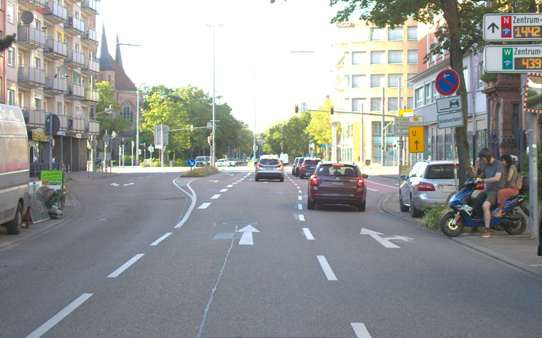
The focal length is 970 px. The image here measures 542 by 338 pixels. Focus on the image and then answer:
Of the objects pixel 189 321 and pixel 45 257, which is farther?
pixel 45 257

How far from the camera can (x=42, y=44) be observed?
6771 centimetres

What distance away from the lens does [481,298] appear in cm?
1042

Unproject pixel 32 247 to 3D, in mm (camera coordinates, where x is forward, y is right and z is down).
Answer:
(16974, -4159, 1430)

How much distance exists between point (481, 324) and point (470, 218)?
10034 mm

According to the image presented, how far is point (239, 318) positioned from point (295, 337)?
1.05 m

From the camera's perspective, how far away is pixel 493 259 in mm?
14409

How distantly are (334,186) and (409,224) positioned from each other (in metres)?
5.76

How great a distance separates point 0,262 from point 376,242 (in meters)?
6.47

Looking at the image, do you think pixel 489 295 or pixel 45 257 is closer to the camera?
pixel 489 295

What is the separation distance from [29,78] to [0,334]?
203 feet

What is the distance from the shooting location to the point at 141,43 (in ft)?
201

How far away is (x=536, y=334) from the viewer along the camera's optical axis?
8311 millimetres

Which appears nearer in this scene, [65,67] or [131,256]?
[131,256]

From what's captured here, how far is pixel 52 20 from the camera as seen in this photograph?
72.4 meters

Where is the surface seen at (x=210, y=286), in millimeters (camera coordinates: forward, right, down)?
(11009, -666, 1371)

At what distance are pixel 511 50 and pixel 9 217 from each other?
9913 millimetres

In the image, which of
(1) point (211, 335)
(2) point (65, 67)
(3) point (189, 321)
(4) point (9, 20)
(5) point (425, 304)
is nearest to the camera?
(1) point (211, 335)

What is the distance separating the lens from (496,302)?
10092 millimetres

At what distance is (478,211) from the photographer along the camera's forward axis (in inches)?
730

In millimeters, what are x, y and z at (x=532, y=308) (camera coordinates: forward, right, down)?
(9872, 2689, 1450)

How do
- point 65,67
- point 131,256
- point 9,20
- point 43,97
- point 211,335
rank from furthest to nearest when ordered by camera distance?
1. point 65,67
2. point 43,97
3. point 9,20
4. point 131,256
5. point 211,335

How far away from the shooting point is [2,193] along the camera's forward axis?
17.7 metres
